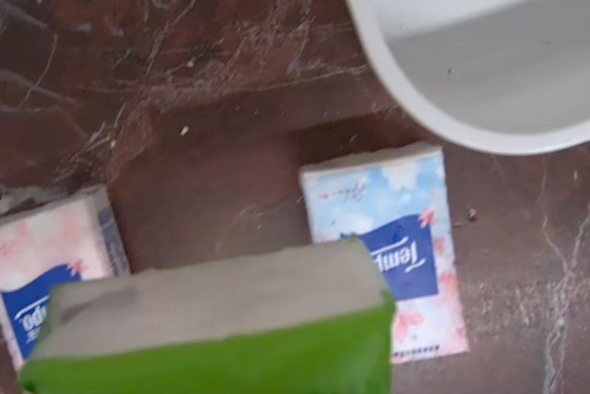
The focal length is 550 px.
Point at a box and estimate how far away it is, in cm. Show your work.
Position in the image: (380, 195)
Edges: (369, 154), (400, 361)
Size in the image = √((400 - 369)² + (361 - 154)²) = 209 px
Physical size ≈ 7.4 cm
Depth = focal length · physical size / size in the image = 550 · 7.4 / 209 = 19.5 cm
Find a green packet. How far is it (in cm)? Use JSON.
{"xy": [207, 378], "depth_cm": 6.6}
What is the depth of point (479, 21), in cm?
21.6
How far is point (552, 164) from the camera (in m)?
0.225
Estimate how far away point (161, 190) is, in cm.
23.1
